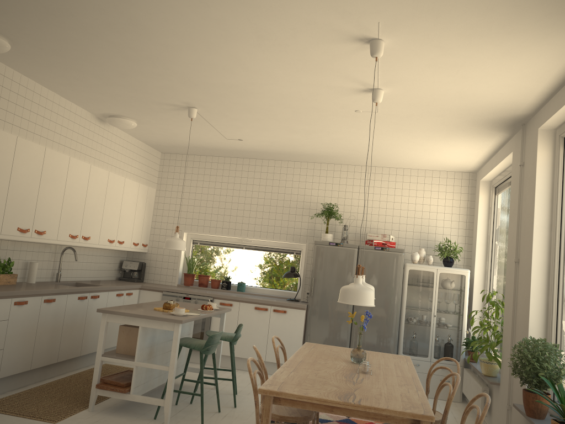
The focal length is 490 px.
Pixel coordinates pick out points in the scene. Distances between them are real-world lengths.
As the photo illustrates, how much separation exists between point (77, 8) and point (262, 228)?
432cm

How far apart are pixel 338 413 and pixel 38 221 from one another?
12.2ft

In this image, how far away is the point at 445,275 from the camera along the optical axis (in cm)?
605

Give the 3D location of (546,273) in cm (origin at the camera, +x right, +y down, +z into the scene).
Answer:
(211, 52, 391)

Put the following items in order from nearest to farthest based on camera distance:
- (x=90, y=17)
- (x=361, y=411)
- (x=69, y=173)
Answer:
(x=361, y=411)
(x=90, y=17)
(x=69, y=173)

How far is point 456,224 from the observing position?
654 centimetres

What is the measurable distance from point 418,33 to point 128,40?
2.03 m

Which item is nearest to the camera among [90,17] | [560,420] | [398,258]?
[560,420]

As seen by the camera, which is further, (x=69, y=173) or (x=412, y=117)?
(x=69, y=173)

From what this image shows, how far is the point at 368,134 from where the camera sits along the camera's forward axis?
5297 millimetres

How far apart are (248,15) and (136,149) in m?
4.16

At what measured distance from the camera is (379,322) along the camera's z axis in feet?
19.9

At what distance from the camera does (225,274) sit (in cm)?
723

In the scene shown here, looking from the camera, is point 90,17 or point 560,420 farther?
point 90,17

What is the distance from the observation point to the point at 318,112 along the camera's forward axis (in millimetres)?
4742

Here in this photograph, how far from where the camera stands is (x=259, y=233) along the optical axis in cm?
703

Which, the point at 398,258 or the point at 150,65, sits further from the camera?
the point at 398,258

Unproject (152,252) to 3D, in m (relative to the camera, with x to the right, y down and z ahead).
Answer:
(-1.94, 0.66, 7.30)

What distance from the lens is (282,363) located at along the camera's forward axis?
6.18m

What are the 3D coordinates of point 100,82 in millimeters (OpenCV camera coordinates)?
(-1691, -1166, 4537)

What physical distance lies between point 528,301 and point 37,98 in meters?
4.80

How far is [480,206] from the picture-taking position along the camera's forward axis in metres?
6.28

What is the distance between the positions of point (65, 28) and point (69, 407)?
3.08 m
